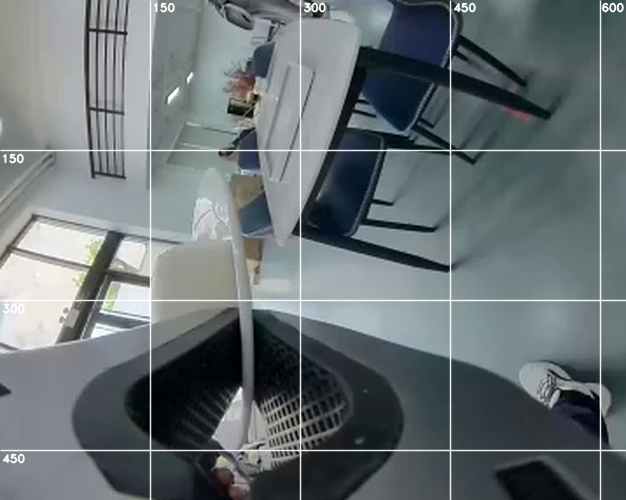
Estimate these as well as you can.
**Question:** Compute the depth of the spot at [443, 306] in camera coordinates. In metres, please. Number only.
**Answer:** 1.08

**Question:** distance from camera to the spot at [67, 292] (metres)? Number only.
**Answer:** 3.22

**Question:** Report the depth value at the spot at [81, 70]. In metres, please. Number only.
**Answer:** 2.77

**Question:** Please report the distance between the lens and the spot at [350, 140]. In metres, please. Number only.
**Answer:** 1.00

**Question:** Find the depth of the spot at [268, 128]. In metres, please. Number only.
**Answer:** 1.10

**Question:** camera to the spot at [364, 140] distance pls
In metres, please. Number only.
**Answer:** 0.94

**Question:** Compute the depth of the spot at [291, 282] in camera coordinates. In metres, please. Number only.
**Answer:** 2.89

